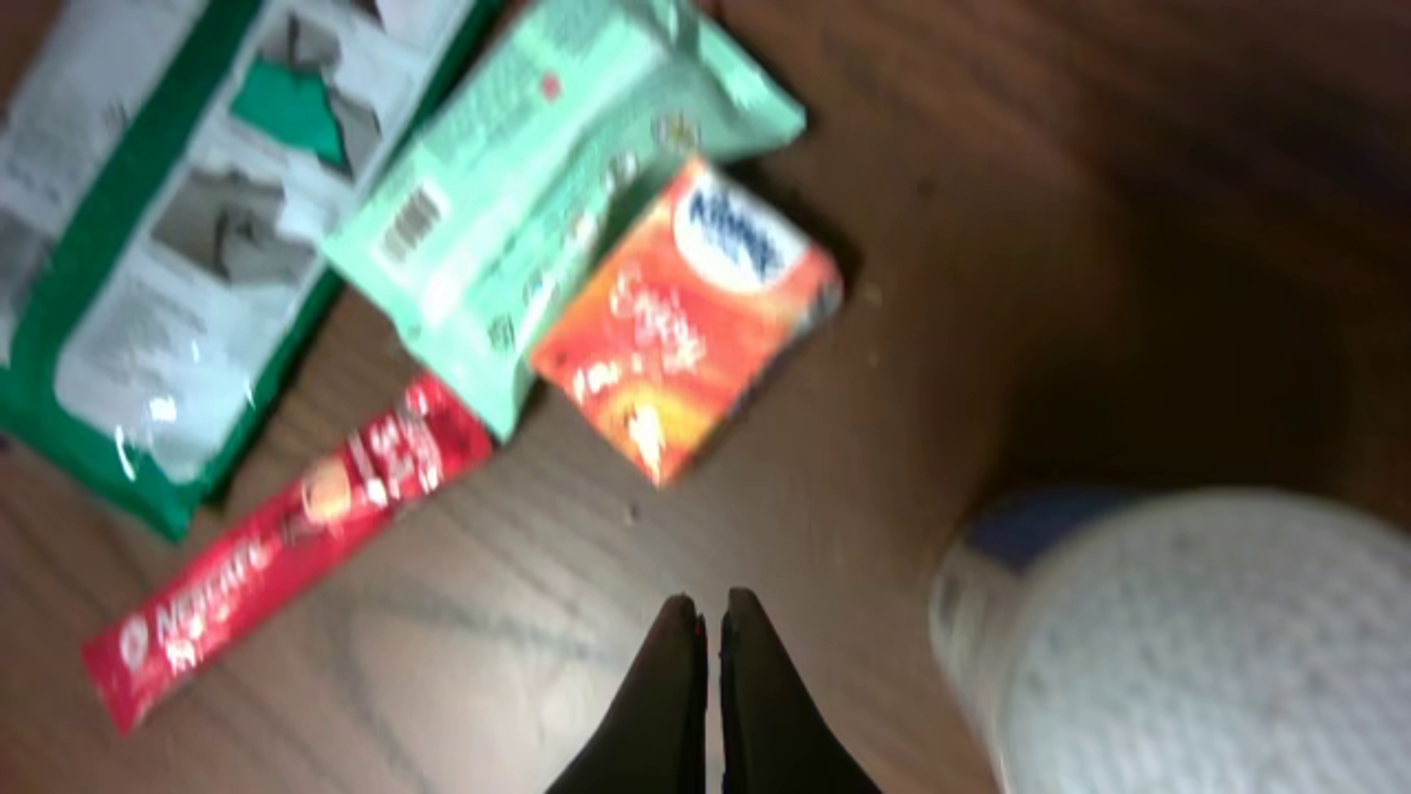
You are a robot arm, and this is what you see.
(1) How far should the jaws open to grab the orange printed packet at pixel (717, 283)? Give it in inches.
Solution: 2.0 in.
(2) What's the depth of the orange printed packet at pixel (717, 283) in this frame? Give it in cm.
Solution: 18.5 cm.
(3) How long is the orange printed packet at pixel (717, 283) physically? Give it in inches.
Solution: 2.9 in.
